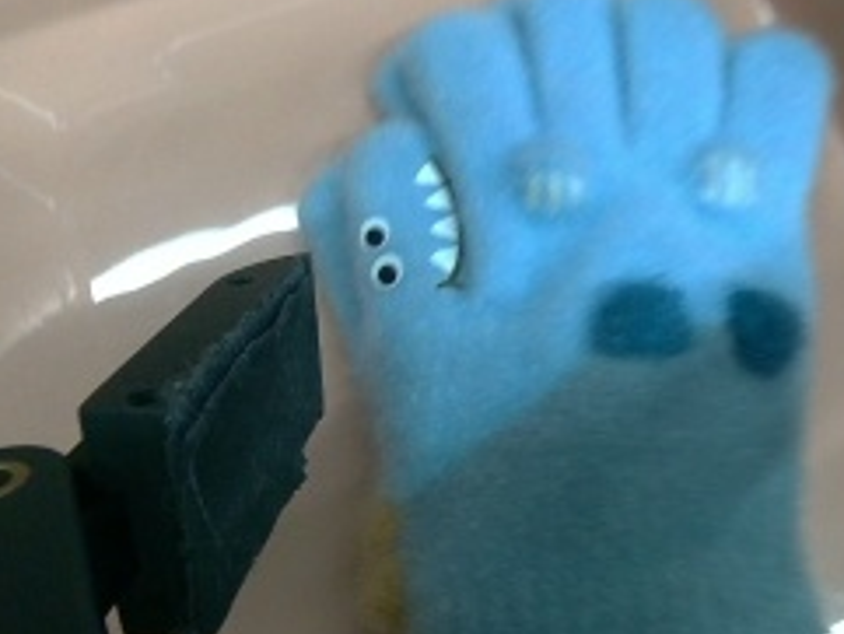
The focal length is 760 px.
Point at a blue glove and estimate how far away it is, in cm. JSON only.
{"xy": [590, 306], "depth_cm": 11.1}
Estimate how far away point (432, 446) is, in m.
0.10
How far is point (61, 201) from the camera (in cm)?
13.9
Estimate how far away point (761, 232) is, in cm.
12.4
